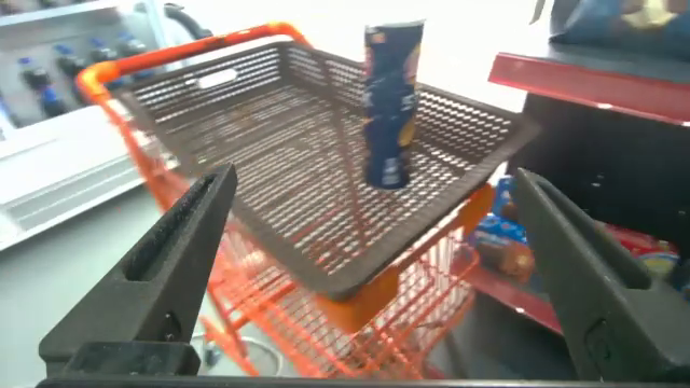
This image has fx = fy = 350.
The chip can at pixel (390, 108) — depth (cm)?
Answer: ~36.0 centimetres
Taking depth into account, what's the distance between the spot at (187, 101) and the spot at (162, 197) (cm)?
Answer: ~17.3 centimetres
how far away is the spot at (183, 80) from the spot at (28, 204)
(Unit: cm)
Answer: ~112.7 centimetres
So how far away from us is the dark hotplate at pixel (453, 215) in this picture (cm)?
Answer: Not in view
